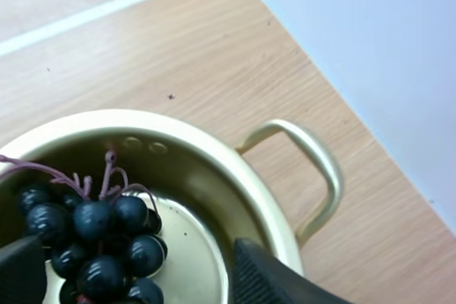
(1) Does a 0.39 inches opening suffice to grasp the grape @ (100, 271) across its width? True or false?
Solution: False.
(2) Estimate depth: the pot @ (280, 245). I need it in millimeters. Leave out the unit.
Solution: 146
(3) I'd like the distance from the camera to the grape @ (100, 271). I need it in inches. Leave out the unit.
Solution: 5.9
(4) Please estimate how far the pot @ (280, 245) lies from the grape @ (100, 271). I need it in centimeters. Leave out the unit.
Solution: 7.9
